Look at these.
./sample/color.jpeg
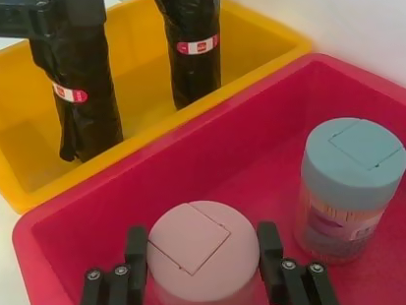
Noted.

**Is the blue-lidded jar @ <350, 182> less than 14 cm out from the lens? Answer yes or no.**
no

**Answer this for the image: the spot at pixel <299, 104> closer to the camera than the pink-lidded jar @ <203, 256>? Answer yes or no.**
no

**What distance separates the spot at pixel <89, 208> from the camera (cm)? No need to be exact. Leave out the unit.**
21

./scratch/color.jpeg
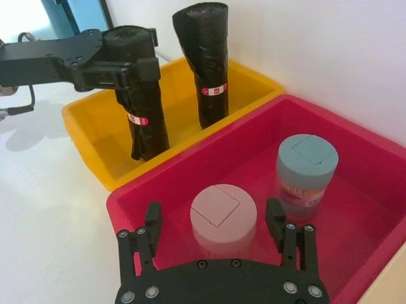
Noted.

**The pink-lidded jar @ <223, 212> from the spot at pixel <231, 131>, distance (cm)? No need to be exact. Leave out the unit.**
11

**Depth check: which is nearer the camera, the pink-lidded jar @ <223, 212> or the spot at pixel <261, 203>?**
pink-lidded jar @ <223, 212>

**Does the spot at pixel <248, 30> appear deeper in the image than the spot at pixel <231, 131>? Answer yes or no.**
yes

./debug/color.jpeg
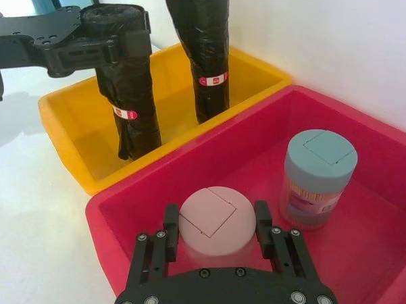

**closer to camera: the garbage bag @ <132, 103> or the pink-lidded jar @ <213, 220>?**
pink-lidded jar

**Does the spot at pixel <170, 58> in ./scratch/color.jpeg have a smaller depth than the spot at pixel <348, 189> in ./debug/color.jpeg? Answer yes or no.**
no

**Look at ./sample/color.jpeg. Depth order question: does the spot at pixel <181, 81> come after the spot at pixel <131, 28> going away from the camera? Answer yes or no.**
no

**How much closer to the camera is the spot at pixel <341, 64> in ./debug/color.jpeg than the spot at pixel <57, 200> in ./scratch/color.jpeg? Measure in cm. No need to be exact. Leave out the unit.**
6

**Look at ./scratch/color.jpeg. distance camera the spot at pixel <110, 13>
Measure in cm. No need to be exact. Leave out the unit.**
73

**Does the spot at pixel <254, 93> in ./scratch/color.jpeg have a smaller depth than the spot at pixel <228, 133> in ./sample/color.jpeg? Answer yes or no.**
no

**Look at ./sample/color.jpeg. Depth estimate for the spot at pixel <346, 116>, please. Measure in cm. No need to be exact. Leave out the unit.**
29

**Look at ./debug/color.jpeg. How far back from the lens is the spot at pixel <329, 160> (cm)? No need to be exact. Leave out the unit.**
19

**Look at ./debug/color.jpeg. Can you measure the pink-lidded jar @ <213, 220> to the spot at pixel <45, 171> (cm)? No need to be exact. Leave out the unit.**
26

